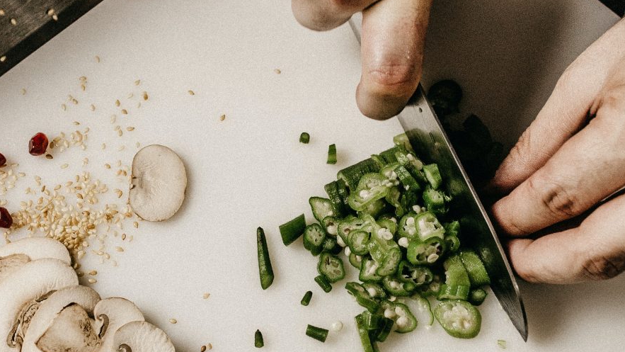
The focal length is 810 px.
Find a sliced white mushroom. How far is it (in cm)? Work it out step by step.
Location: (157, 183)
Edges: (154, 220), (158, 144)
Span in the image = sqrt((158 - 154)**2 + (220 - 144)**2) = 76 px
Physical span ~ 3.7 cm
Distance = focal length * physical span / span in the image = 810 * 3.7 / 76 = 39.4 cm
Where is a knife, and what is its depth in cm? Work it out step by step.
Location: (461, 201)
Edges: (352, 20), (527, 336)
Span in the image = sqrt((527 - 352)**2 + (336 - 20)**2) = 361 px
Physical span ~ 16.5 cm
Distance = focal length * physical span / span in the image = 810 * 16.5 / 361 = 37.0 cm
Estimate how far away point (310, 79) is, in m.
0.420
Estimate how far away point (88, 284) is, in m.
0.397
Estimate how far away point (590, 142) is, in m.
0.306
